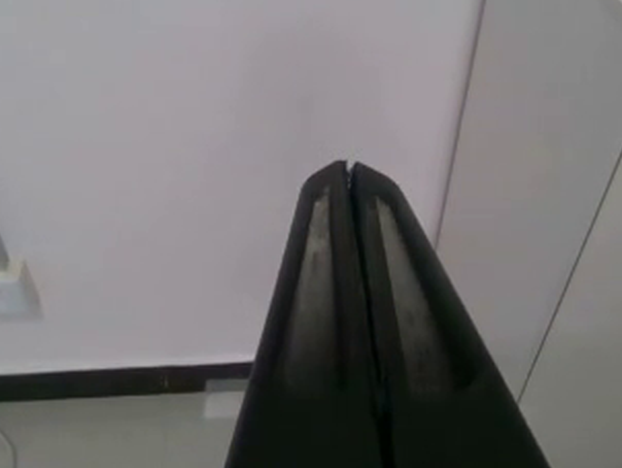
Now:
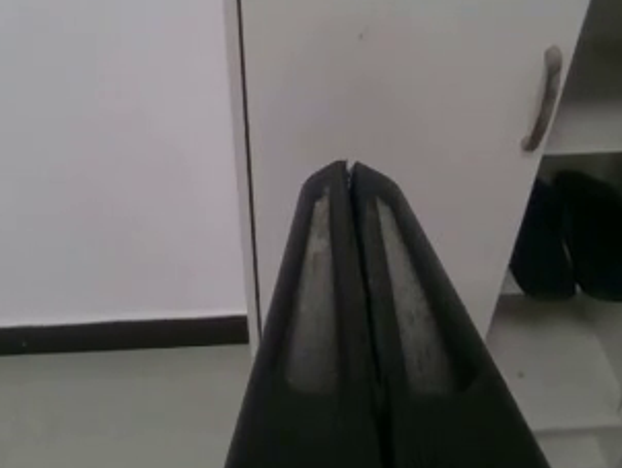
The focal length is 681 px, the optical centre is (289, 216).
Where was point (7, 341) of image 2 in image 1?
[151, 380]
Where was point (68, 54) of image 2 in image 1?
[283, 88]
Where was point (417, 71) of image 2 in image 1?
out of view
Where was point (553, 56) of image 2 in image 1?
out of view
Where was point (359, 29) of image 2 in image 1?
out of view
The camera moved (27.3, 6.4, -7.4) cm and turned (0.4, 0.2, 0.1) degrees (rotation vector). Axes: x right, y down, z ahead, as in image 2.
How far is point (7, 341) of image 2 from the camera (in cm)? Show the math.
Match in image 1: (151, 380)
Lens distortion: small
Without the rotation = (151, 380) rotated by (-0.4, -0.2, -0.1) degrees = (149, 385)
Disparity in x = 149 - 7 = 142 px
Pixels from centre = 149 - 289 = -140 px
Depth = (focal length * move right - pixels from centre * move ahead) / disparity = (681 * 27.3 - (-140) * (-7.4)) / 142 = (18591.3 - 1036) / 142 = 17555.3 / 142 = 123.6 cm
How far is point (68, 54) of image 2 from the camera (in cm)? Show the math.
Match in image 1: (283, 88)
Lens distortion: small
Without the rotation = (283, 88) rotated by (-0.4, -0.2, -0.1) degrees = (280, 93)
Disparity in x = 280 - 68 = 212 px
Pixels from centre = 280 - 289 = -9 px
Depth = (focal length * move right - pixels from centre * move ahead) / disparity = (681 * 27.3 - (-9) * (-7.4)) / 212 = (18591.3 - 66.6) / 212 = 18524.7 / 212 = 87.4 cm
